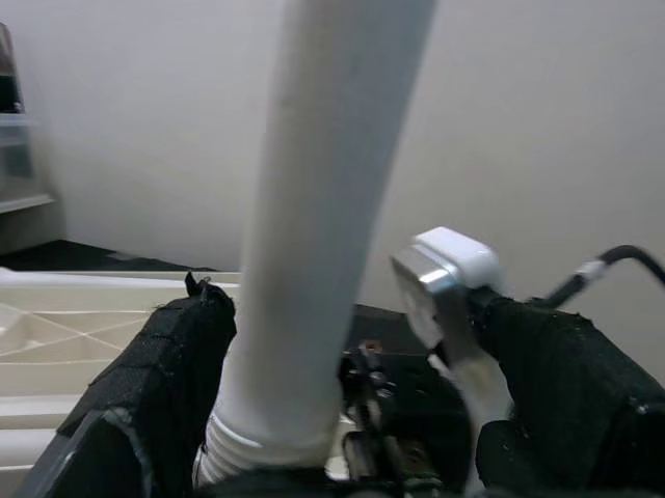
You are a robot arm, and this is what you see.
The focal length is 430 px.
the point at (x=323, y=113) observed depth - 4.2 in
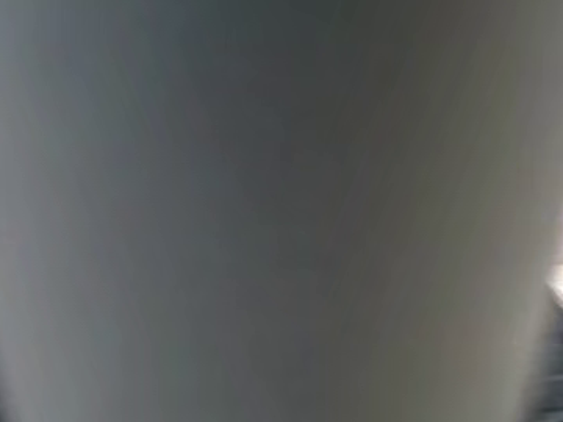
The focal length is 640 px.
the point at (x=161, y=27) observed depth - 1.5 in
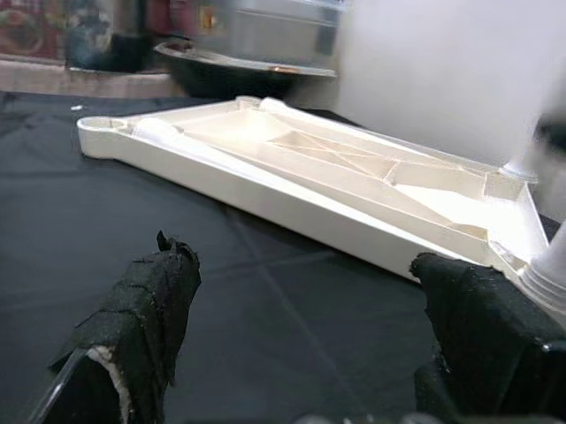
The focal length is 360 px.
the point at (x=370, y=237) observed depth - 11.8 in
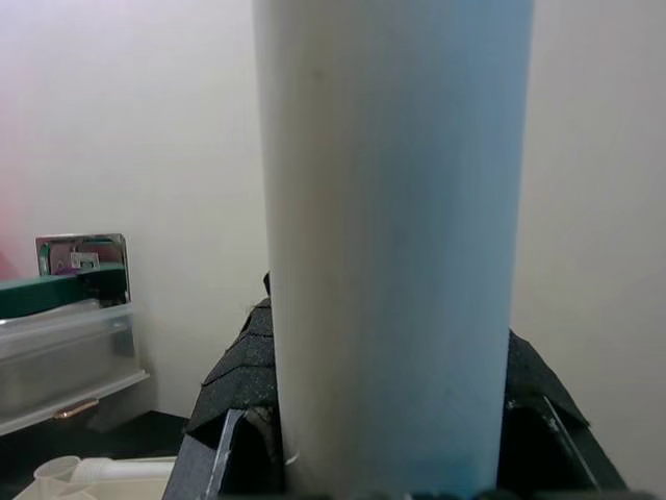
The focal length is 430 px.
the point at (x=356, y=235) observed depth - 2.2 in
